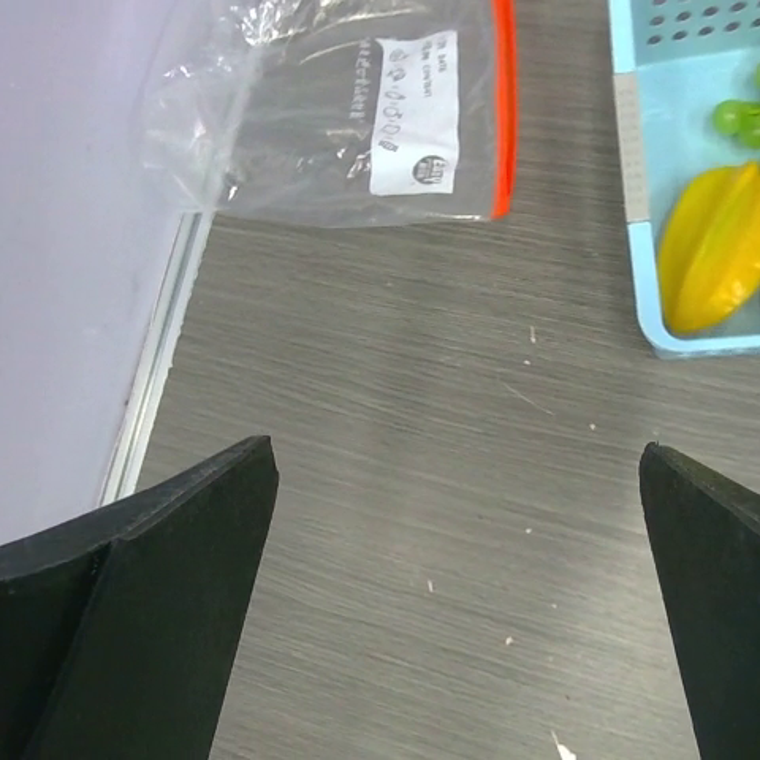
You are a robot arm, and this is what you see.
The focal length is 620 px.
(1) I need to center on the basket located at (632, 143). Shift left or right?
Solution: Right.
(2) From where this photo was taken, how far away is the basket located at (632, 143)?
Solution: About 303 millimeters.
